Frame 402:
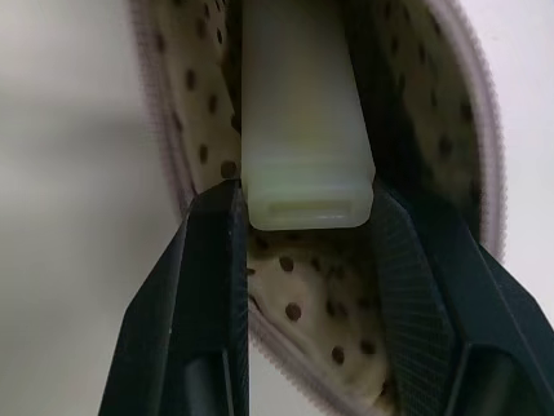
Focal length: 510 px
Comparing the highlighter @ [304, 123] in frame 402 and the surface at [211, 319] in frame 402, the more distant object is the highlighter @ [304, 123] in frame 402.
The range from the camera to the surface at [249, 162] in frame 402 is ten centimetres.
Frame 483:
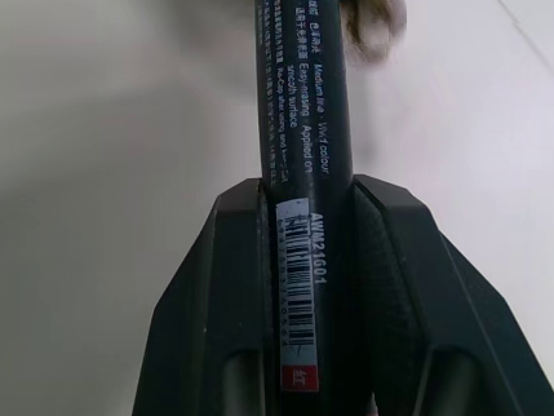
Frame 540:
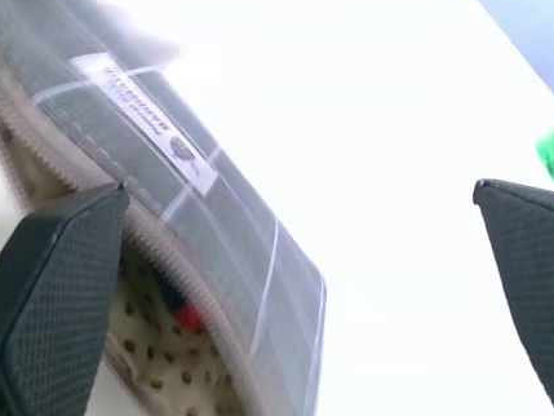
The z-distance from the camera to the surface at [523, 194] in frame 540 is nine centimetres.
